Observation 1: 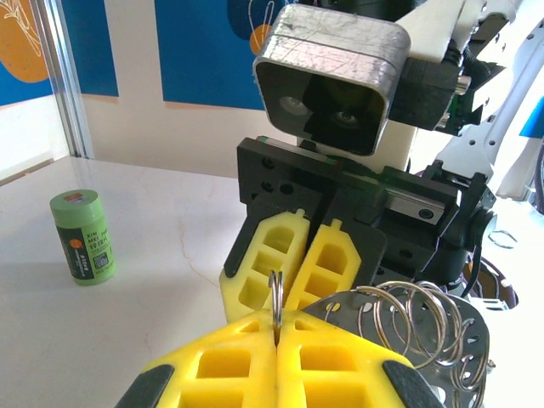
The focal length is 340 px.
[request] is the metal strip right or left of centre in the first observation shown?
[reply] left
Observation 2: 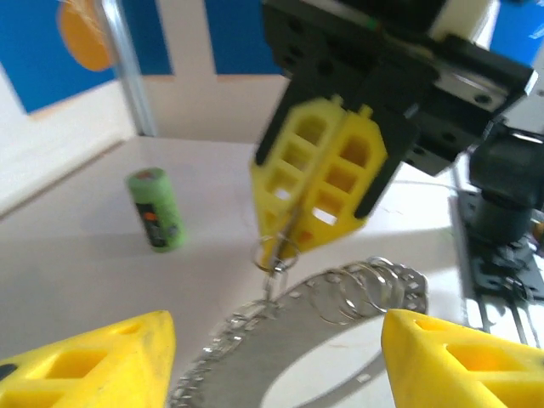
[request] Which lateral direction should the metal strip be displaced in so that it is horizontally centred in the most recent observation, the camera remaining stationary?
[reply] right
